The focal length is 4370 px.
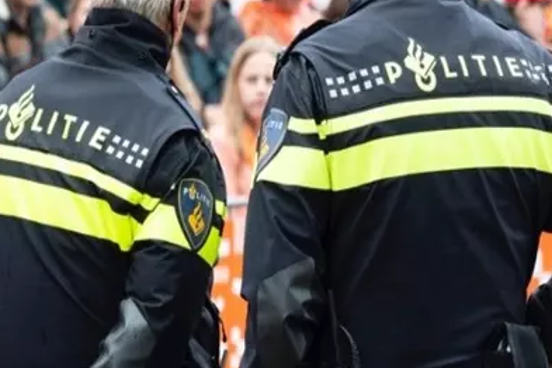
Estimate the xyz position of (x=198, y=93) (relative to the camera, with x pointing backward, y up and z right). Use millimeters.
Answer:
(-18936, 393, -335)

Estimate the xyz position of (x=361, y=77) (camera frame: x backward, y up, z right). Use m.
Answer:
(-8.91, 0.22, 0.17)

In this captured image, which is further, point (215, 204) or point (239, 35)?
point (239, 35)

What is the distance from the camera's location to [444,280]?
8.92m

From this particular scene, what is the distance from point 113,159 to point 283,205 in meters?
0.37

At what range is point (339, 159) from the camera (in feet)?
29.0

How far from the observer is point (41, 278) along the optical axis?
8622mm

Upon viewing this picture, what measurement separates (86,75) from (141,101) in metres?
0.20

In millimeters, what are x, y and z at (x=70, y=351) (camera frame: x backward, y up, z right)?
(-8662, -333, -407)

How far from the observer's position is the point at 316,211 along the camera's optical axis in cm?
879

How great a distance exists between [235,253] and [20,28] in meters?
4.80

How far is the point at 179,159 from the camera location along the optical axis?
28.4 feet

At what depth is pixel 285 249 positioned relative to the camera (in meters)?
8.69

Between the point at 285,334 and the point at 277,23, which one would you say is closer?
the point at 285,334

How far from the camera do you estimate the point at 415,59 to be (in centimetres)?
900

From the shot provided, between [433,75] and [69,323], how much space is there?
0.96 metres

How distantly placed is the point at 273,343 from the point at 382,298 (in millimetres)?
279

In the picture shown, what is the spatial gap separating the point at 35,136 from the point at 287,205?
52cm

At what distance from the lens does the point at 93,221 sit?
28.1 ft

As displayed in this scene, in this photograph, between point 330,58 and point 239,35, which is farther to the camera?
point 239,35

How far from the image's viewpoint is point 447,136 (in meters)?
8.96
